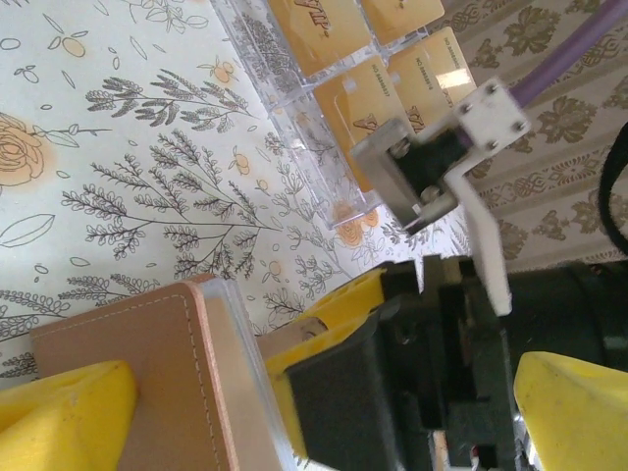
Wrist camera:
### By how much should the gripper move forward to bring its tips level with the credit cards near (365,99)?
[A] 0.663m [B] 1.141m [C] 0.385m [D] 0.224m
[D]

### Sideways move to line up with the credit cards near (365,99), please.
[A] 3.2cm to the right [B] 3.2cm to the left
[A]

